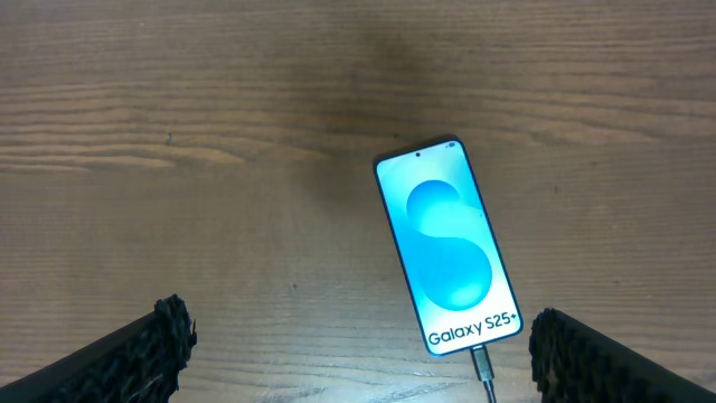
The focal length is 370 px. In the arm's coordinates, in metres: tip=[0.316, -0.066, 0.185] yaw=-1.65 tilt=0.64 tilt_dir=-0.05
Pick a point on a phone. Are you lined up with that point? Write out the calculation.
Phone: pixel (448, 252)
Spot straight below the gripper: (365, 289)
Offset right in the picture: about 0.064 m
Offset up in the picture: about 0.028 m
Picture right, in the arm's axes = (cos(yaw), sin(yaw)) = (cos(-1.65), sin(-1.65)) = (-0.079, -0.997)
Picture up, in the arm's axes = (-sin(yaw), cos(yaw)) = (0.997, -0.079)
Move = offset right * picture right + offset up * picture up = 0.064 * (-0.079, -0.997) + 0.028 * (0.997, -0.079) = (0.023, -0.066) m
Target = tip + move = (0.316, -0.066) + (0.023, -0.066) = (0.339, -0.132) m
Distance to move = sqrt(0.023^2 + (-0.066)^2) = 0.070 m
Lined up (within 0.02 m)? 0.070 >= 0.02, so no
